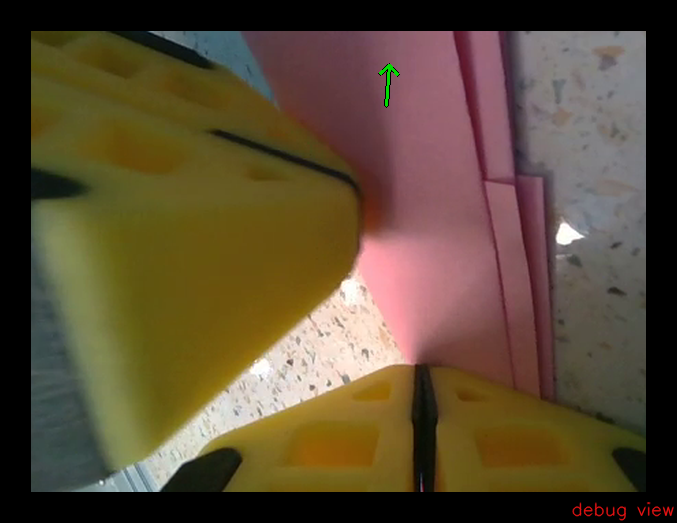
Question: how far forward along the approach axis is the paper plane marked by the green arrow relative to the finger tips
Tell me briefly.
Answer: The paper plane marked by the green arrow: 0.012 m.

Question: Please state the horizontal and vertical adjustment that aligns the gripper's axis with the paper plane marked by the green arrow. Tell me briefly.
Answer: Shift it 0.006 m left and 0.054 m up.

